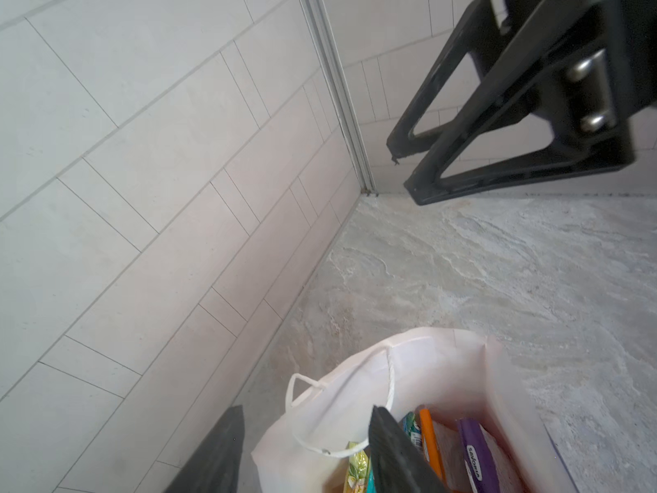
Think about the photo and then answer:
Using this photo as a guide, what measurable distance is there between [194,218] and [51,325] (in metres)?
0.238

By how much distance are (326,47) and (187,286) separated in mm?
577

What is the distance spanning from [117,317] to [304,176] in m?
0.468

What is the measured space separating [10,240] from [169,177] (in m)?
0.203

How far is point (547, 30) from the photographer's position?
0.384ft

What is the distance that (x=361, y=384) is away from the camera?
0.838ft

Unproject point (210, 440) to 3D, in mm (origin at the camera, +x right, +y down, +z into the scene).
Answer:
(-32, 49, 69)

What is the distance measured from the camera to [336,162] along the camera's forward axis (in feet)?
2.543

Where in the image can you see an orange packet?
[430, 444]

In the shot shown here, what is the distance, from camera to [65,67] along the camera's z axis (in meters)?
0.315

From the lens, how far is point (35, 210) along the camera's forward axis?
0.306 m

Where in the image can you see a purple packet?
(475, 456)

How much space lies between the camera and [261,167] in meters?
0.572

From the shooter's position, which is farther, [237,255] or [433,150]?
[237,255]

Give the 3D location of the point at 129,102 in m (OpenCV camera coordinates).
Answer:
(-0.280, -0.189, 0.372)

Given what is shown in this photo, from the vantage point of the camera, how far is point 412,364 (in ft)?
0.904

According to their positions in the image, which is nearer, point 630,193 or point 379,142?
point 630,193

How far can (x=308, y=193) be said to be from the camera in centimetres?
69.8

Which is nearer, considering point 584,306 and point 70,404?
point 70,404
